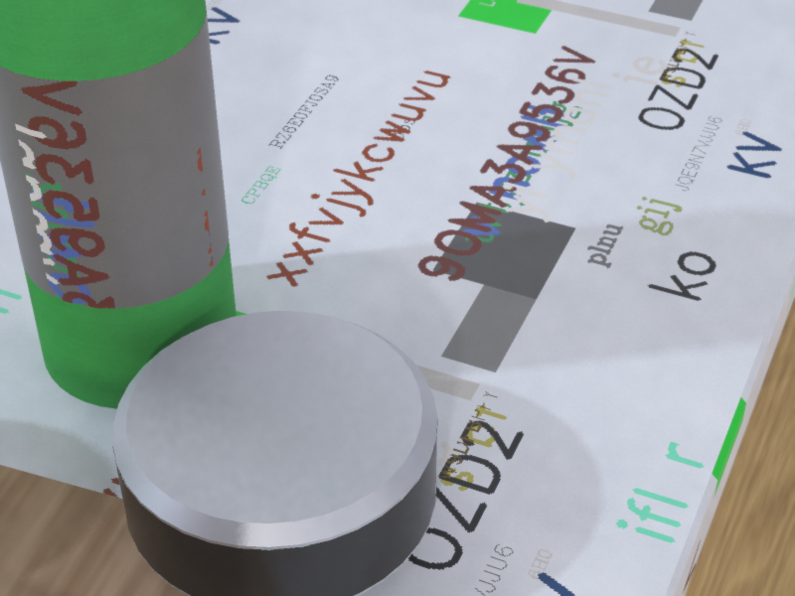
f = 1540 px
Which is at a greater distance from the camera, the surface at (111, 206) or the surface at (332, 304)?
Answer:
surface at (332, 304)
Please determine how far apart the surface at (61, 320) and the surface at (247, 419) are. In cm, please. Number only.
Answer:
7.2
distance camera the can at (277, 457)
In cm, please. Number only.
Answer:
38.9
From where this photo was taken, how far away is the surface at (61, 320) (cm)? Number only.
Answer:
43.7
